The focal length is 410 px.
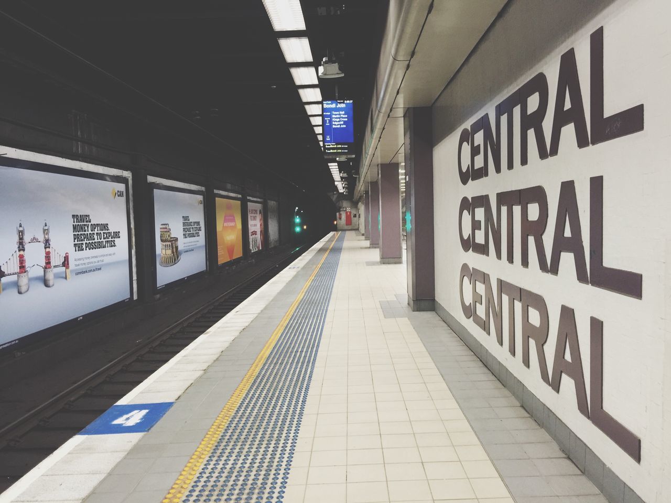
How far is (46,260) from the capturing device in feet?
18.7

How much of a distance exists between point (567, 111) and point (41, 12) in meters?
6.02

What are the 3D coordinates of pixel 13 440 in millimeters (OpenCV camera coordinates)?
(-2923, 1720, 3746)

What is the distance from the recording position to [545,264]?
3.05m

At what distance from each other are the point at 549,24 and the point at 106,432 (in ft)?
15.0

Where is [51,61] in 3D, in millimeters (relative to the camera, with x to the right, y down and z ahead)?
(-3656, -2454, 5316)

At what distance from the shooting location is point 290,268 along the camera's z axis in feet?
47.8

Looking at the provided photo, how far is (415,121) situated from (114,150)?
208 inches

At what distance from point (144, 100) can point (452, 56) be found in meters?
5.51

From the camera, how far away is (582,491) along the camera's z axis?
241cm

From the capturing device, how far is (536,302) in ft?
10.5

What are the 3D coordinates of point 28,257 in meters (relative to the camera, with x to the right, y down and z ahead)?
(-4.00, 0.08, 5.38)

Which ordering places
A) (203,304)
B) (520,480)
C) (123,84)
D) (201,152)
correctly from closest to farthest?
(520,480) → (123,84) → (203,304) → (201,152)

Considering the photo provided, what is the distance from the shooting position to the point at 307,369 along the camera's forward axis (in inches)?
182

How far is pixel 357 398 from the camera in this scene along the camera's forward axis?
12.6 ft

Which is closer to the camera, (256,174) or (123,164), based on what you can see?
(123,164)

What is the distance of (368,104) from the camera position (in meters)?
11.0

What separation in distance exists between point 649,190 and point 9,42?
6220 millimetres

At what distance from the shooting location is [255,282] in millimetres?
13461

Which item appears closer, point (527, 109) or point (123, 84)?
point (527, 109)

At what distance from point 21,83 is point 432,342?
6334 millimetres

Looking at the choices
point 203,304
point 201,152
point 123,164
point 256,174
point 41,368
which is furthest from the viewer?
point 256,174

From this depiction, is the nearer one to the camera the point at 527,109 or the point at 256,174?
the point at 527,109
